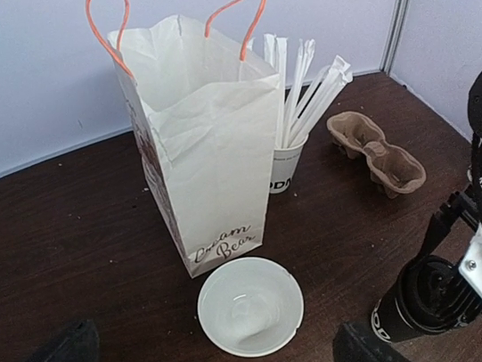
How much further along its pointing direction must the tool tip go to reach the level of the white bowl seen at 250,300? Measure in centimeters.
20.3 cm
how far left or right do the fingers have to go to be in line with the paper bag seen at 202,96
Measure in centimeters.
Left: 1.1 cm
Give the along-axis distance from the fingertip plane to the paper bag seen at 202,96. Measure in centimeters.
15.8 cm
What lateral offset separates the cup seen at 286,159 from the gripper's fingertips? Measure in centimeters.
Right: 9.8 cm
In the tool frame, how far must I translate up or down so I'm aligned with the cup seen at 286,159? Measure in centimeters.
Down: 5.1 cm
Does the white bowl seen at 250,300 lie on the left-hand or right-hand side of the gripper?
Right
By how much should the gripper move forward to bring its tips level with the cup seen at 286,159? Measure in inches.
13.1 in
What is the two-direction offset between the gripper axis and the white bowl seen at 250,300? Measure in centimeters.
Right: 4.3 cm / down: 19.3 cm
